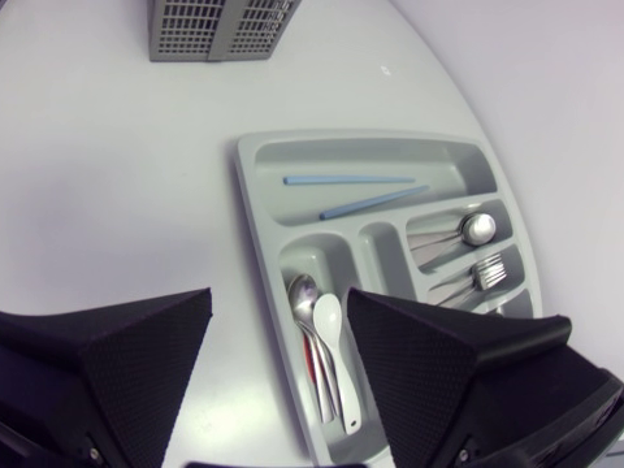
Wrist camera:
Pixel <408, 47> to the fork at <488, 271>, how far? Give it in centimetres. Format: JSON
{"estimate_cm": 47.3}
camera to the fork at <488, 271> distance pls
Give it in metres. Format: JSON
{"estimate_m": 0.351}
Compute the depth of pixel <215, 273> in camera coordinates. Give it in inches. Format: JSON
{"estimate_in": 8.3}
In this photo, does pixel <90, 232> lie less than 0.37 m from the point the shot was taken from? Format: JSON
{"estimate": true}
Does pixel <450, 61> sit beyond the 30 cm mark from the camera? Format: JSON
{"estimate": true}
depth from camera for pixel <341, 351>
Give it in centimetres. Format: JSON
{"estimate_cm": 23.2}
